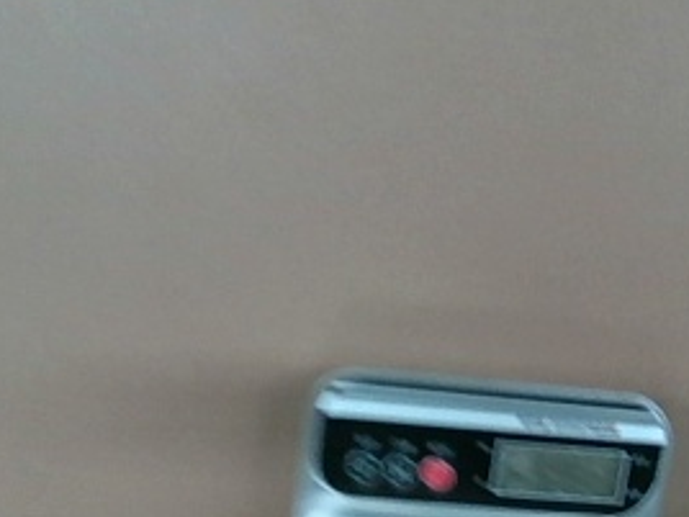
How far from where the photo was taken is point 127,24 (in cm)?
36.4

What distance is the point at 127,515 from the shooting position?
1.276ft

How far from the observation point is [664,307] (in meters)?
0.401

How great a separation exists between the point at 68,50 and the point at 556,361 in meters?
0.218

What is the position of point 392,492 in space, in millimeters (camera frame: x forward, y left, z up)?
(371, -18, -89)

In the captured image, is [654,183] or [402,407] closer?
[402,407]

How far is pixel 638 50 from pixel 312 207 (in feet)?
0.447

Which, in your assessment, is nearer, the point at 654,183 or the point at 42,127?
the point at 42,127

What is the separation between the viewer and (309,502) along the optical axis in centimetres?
37.5

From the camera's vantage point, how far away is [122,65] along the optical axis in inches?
14.39

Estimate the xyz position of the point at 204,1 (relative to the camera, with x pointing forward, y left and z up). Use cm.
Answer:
(36.5, 4.9, 8.9)

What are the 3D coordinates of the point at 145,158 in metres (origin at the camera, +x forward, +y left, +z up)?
(0.371, 0.072, 0.035)

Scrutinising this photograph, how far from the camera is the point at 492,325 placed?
15.53 inches

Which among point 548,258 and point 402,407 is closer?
point 402,407

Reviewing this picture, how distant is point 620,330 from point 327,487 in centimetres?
13.5

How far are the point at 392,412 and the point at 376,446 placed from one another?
0.014 meters

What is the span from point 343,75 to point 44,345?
0.491ft

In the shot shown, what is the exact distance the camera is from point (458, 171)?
0.384 m

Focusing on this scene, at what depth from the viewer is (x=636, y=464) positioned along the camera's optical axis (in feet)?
1.245

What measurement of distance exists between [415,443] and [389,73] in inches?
5.38

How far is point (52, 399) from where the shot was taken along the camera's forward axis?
1.244ft
